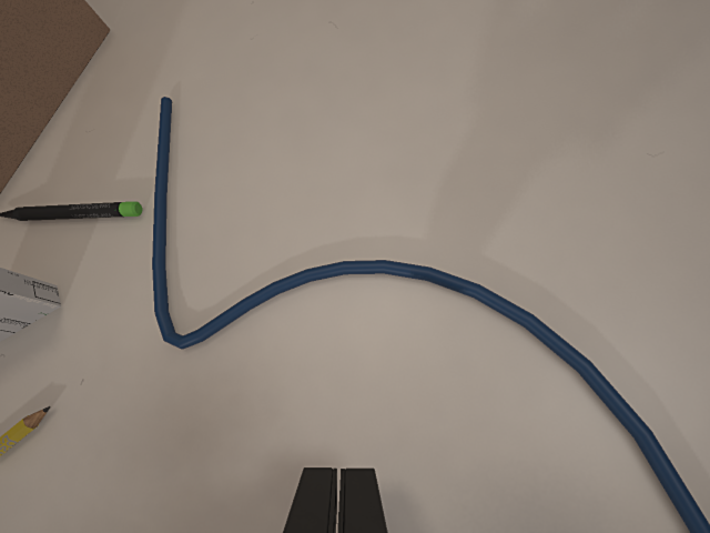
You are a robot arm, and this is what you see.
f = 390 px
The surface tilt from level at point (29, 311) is 90°.
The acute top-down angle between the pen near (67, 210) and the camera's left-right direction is 4°.
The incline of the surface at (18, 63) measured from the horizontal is 90°.
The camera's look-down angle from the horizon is 67°.
